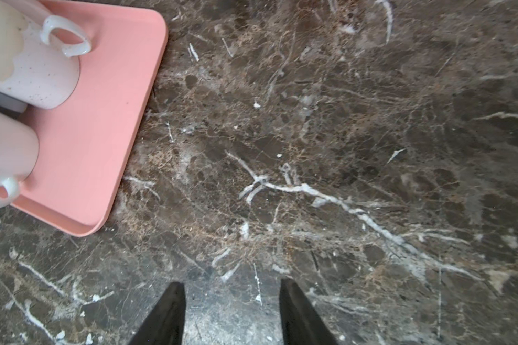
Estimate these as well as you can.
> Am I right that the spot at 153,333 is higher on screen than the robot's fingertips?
No.
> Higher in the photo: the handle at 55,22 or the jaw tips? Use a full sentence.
In the photo, the handle at 55,22 appears higher than the jaw tips.
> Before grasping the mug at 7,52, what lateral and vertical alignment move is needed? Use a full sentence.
The lateral and vertical move bringing the gripper in line with the mug at 7,52 is 229mm left and 74mm up.
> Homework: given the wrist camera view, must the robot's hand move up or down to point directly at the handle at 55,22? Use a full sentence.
In the wrist camera frame, the gripper points at the handle at 55,22 by going up.
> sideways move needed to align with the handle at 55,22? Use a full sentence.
The TCP must translate sideways to align with the handle at 55,22, by 196mm left.
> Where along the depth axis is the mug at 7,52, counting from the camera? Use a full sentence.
The mug at 7,52 has a depth from the camera of 238mm.
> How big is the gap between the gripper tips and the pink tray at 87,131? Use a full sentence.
Distance from the claw tips to the pink tray is estimated at 287mm.
